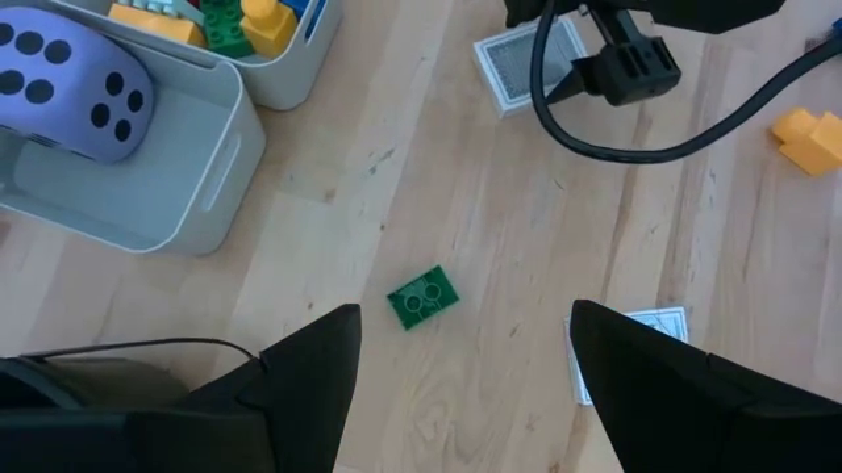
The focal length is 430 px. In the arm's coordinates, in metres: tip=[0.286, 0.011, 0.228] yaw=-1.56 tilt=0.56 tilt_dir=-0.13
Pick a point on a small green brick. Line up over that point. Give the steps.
Small green brick: pixel (421, 298)
Where the gripper would land: (413, 325)
Offset right in the image ~ 0.006 m
Offset up in the image ~ 0.019 m
Image right, in the arm's axes = (cos(yaw), sin(yaw)) = (cos(-1.56), sin(-1.56)) = (0.011, -1.000)
Image up, in the arm's axes = (-sin(yaw), cos(yaw)) = (1.000, 0.011)
Move = offset right * image right + offset up * image up = 0.006 * (0.011, -1.000) + 0.019 * (1.000, 0.011) = (0.019, -0.006) m
Target = tip + move = (0.286, 0.011) + (0.019, -0.006) = (0.305, 0.005) m
Length of the move = sqrt(0.019**2 + (-0.006)**2) = 0.01992 m
Lined up already (within 0.02 m)? 0.01992 < 0.02, so yes
